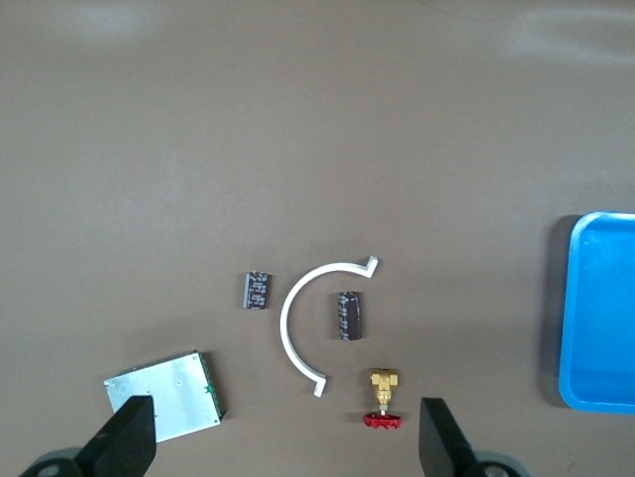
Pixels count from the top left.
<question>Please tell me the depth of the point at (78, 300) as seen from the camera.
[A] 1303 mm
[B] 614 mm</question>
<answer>B</answer>
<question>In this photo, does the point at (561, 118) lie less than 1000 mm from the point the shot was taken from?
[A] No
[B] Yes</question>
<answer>B</answer>
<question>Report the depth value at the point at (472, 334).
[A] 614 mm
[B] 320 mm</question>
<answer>A</answer>
